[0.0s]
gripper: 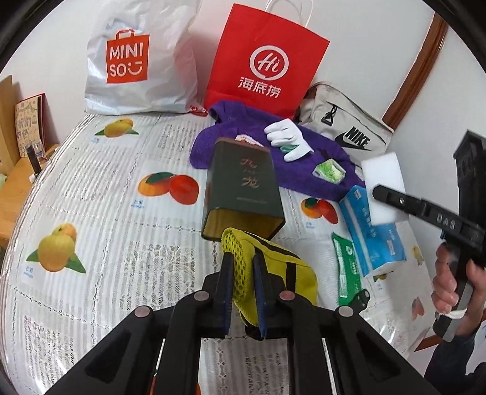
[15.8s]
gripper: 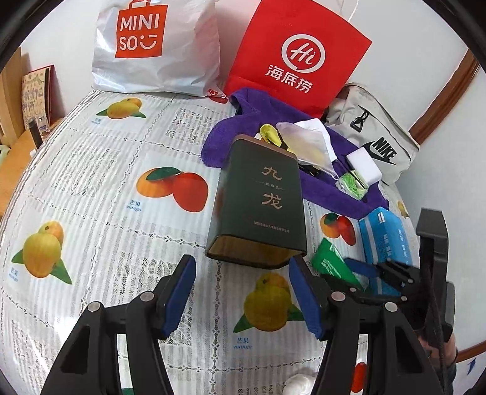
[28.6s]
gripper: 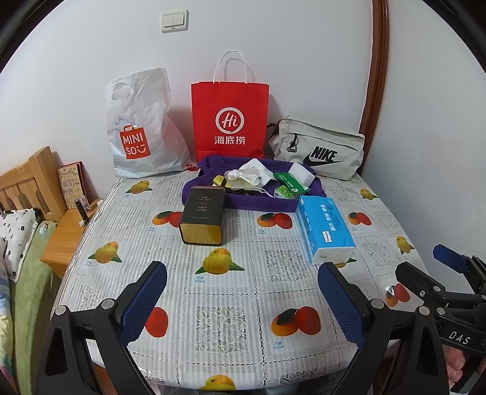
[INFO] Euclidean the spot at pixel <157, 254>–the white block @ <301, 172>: 430 millimetres.
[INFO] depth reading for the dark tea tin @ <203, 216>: 349 millimetres.
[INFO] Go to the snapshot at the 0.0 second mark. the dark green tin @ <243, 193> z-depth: 189 millimetres.
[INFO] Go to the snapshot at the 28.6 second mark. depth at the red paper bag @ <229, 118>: 540 millimetres.
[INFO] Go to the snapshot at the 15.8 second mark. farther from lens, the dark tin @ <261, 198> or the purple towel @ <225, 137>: The purple towel.
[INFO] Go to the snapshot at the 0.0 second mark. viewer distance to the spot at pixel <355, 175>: 390 millimetres.
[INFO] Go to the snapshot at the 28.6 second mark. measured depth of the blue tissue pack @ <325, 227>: 347 millimetres.
